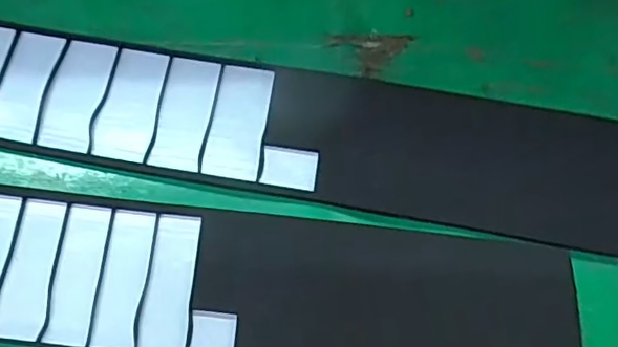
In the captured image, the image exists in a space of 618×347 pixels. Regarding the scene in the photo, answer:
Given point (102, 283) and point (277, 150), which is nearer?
point (102, 283)

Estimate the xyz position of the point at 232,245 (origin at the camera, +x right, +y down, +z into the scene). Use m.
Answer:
(-0.047, 0.044, 0.355)

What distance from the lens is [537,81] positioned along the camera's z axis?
1.524ft

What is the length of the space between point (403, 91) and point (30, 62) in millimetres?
259

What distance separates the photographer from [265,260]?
0.35 metres

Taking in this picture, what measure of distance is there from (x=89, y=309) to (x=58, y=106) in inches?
5.70

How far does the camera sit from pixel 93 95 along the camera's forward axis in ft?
1.30

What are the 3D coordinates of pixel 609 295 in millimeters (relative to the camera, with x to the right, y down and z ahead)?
(176, 75, 386)

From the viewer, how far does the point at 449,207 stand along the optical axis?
1.302ft

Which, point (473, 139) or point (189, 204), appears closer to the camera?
point (189, 204)

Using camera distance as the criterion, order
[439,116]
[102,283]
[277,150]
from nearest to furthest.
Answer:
1. [102,283]
2. [277,150]
3. [439,116]

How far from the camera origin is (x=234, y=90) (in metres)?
0.41

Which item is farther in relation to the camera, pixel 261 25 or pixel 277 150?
pixel 261 25

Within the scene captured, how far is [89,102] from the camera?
39.2 centimetres

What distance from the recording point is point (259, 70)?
42.3cm

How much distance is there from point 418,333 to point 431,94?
0.17 metres

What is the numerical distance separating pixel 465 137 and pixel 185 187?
19.2 cm

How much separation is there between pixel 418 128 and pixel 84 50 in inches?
9.31

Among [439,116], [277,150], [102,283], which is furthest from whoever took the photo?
[439,116]

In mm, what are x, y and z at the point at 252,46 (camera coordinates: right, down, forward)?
(-43, -90, 436)

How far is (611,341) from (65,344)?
317mm

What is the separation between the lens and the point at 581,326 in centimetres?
37.2

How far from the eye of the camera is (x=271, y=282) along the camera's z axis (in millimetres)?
350
